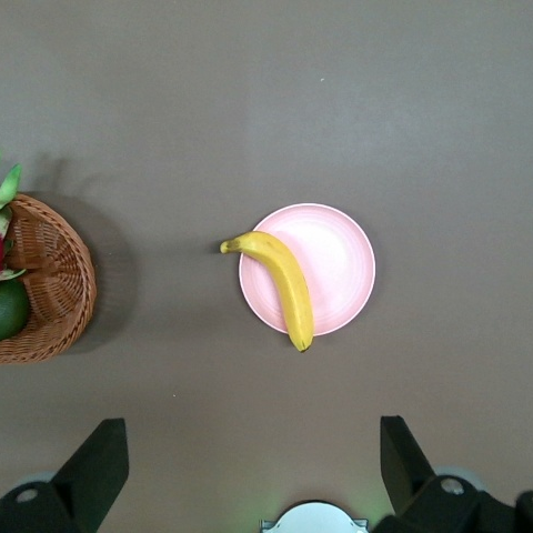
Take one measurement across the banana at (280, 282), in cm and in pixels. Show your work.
True size ≈ 16.5 cm
Edges: (243, 234), (313, 325)
Size in the image = √((313 − 243)² + (325 − 234)²) = 115 px
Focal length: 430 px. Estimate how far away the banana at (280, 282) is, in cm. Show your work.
Distance from the camera = focal length × true size / size in the image = 430 × 16.5 / 115 = 61.7 cm
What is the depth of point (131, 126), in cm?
60.6
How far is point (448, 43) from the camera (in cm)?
58.1
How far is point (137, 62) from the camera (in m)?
0.589
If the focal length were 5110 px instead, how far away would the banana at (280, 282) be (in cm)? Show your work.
Distance from the camera = focal length × true size / size in the image = 5110 × 16.5 / 115 = 733.2 cm
